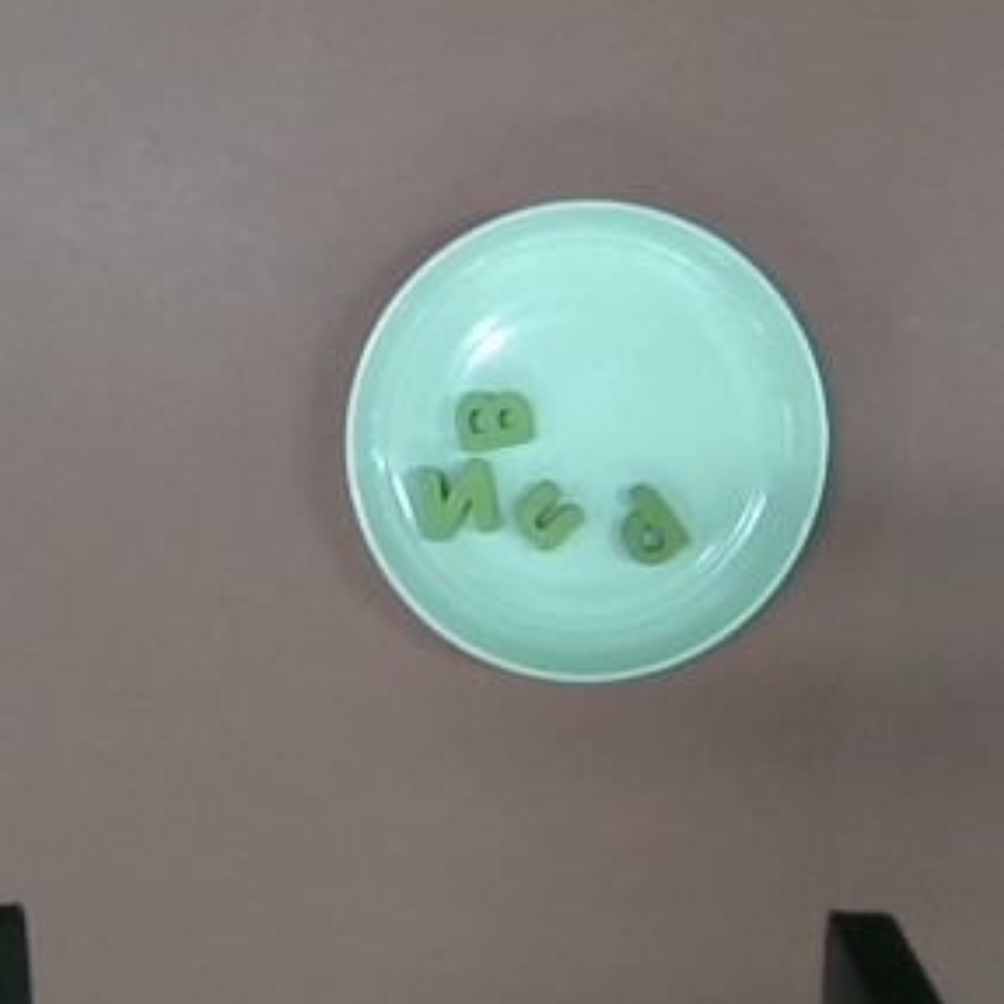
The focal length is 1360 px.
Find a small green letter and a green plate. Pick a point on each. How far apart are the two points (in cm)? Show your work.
Small green letter: pixel (652, 529), depth ≈ 58.6 cm
Green plate: pixel (589, 407), depth ≈ 58.5 cm
Gap in the image plane ≈ 5.9 cm
Depth gap = 58.6 - 58.5 = 0.1 cm
Straight-line distance = √(gap in the image plane² + depth gap²) = √(5.9² + 0.1²) = 5.9 cm
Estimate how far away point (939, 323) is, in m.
0.588
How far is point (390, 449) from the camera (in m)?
0.578
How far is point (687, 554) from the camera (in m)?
0.591
